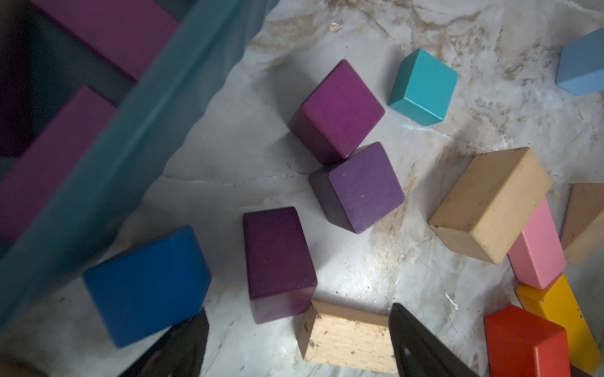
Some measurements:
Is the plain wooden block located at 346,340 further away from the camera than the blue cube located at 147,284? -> Yes
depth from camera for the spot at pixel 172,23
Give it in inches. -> Maybe 3.4 in.
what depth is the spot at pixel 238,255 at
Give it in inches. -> Looks like 4.2 in.
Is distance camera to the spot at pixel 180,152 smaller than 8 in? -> Yes
